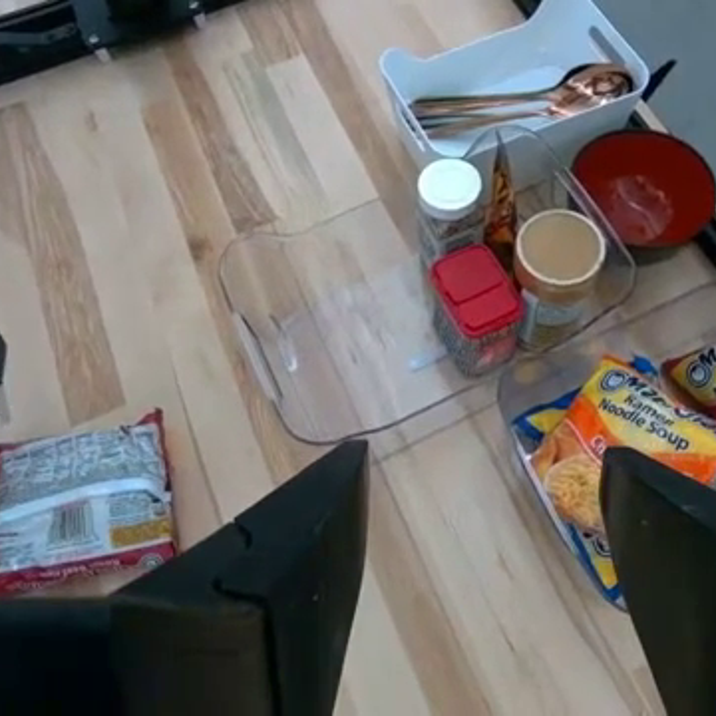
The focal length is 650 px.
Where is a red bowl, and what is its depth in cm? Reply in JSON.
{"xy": [647, 178], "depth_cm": 53.4}
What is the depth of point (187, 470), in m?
0.497
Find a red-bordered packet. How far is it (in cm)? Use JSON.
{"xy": [76, 488], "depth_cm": 44.9}
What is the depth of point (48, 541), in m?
0.438
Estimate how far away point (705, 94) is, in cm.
175.8
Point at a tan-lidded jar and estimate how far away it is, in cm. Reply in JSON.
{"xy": [557, 237], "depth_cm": 43.1}
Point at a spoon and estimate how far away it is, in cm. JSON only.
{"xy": [593, 80], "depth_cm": 54.1}
